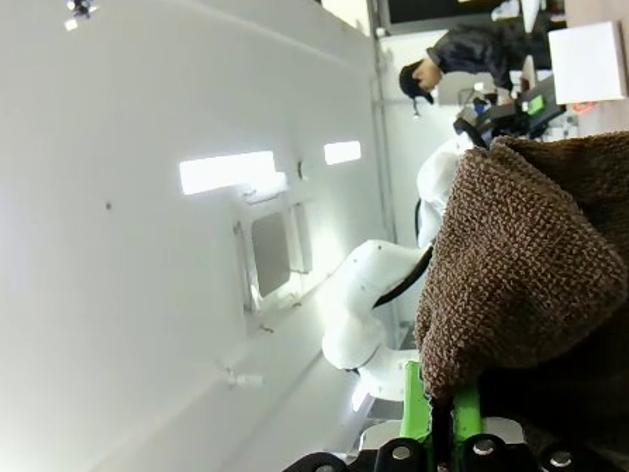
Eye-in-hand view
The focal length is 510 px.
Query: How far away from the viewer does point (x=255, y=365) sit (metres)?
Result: The camera is 3.095 metres from point (x=255, y=365).
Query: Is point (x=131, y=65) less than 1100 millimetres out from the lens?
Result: no
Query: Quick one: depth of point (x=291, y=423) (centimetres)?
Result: The depth is 341.2 centimetres.
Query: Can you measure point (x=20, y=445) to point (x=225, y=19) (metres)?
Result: They're about 2.642 metres apart.
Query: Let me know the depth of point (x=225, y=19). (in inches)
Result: Somewhere near 119.4 inches.
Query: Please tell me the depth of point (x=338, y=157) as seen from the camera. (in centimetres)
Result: It's roughly 464.1 centimetres from the lens.
